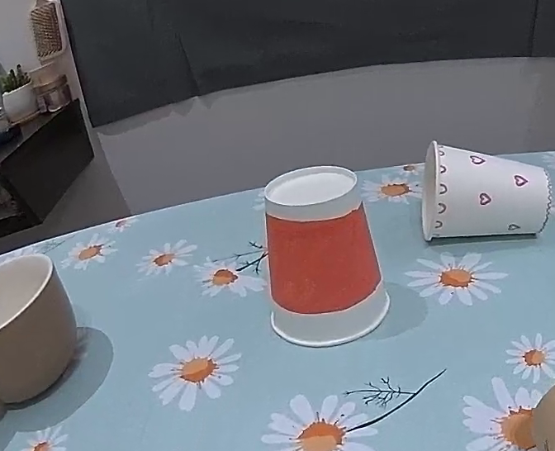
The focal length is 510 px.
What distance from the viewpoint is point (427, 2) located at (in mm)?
894

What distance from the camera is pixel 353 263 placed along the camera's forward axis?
0.288m

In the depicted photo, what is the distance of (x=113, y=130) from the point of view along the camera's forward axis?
103.3cm

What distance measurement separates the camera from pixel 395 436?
230 mm

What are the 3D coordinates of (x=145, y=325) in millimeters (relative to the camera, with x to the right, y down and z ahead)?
(-98, 68, 359)

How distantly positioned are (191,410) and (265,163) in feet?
2.696

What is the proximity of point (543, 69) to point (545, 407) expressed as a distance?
3.212 feet

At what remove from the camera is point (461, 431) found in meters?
0.223

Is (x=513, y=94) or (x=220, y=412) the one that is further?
(x=513, y=94)

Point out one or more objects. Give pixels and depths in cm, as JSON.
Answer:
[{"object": "beige mug", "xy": [6, 334], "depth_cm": 27.6}, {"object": "table", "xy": [443, 329], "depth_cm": 29.2}, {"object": "upside-down red cup", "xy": [320, 268], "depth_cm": 28.3}]

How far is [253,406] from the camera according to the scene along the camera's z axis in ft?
0.882

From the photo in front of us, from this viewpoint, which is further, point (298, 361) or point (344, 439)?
point (298, 361)

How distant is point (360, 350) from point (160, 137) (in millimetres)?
846

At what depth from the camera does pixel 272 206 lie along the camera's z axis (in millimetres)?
280

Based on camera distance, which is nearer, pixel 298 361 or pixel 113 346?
pixel 298 361

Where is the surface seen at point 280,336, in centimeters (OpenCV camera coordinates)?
(0.1, 6.9, 31.7)

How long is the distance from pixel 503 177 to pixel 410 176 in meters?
0.156

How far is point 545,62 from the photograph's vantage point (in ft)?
3.090
